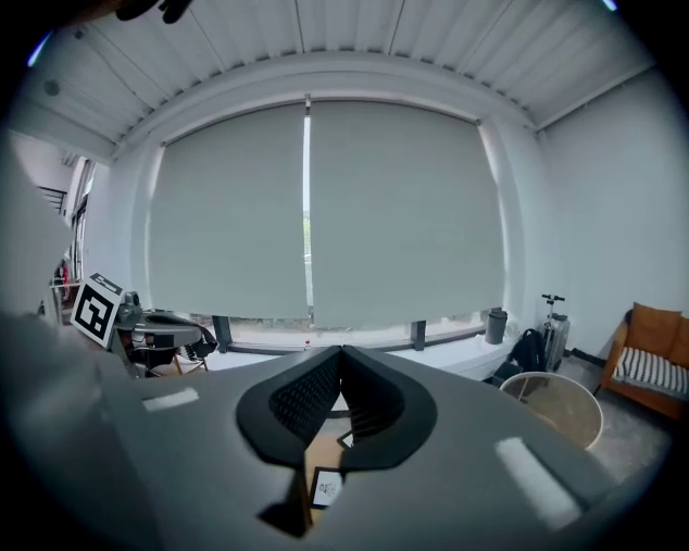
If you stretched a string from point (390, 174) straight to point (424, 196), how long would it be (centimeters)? 30.3 cm.
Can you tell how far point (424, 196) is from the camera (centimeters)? 109.4 cm.
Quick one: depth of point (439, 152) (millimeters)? 1067 mm.
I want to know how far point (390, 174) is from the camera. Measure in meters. 1.071 m.
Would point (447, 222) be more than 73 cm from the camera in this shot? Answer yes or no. Yes.
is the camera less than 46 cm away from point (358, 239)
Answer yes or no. No.
